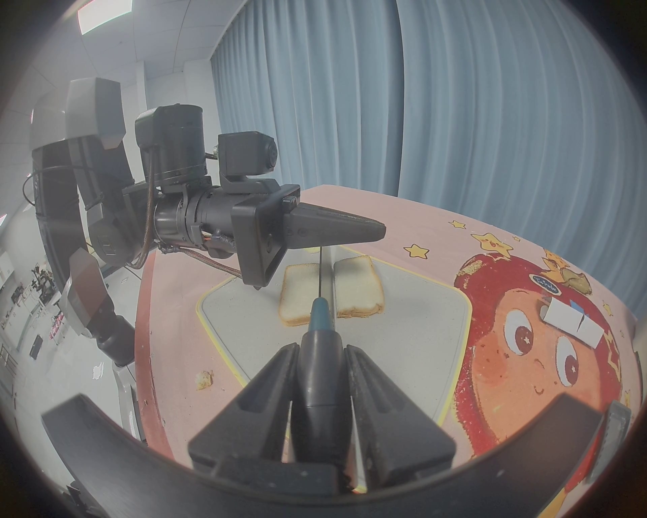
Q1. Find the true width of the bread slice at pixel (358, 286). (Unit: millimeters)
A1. 47 mm

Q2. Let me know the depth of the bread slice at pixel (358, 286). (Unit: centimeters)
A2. 17 cm

